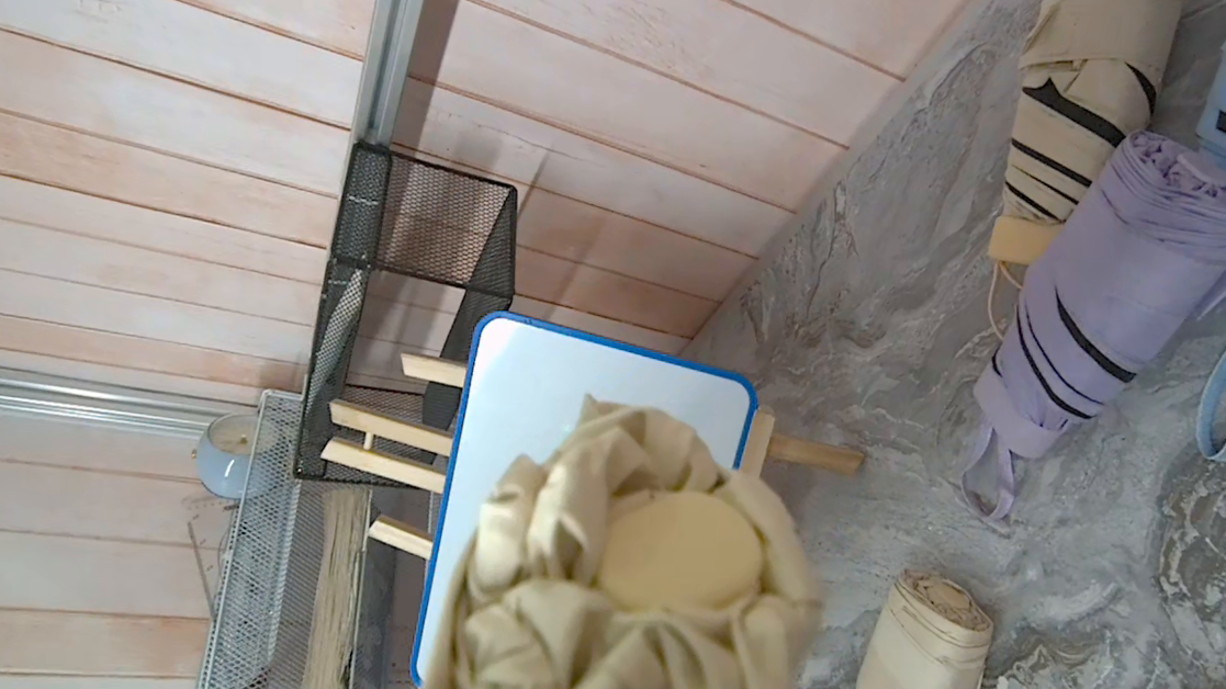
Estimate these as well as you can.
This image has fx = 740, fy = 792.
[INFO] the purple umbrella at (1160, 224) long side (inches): 9
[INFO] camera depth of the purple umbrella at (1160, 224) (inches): 12
